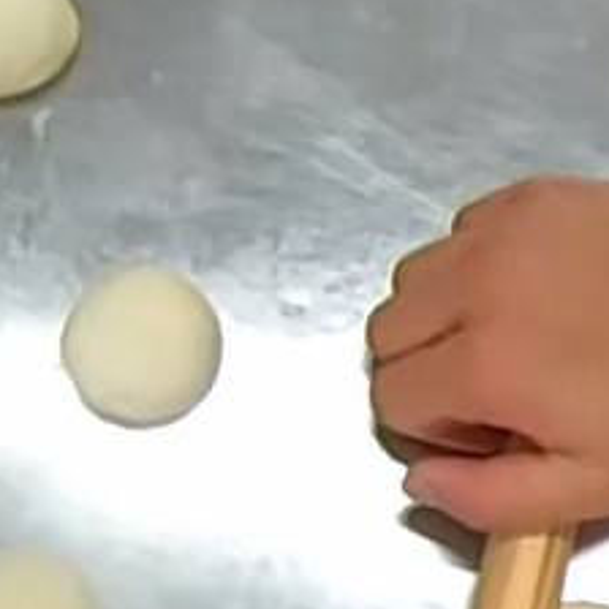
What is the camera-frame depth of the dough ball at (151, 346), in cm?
52.2
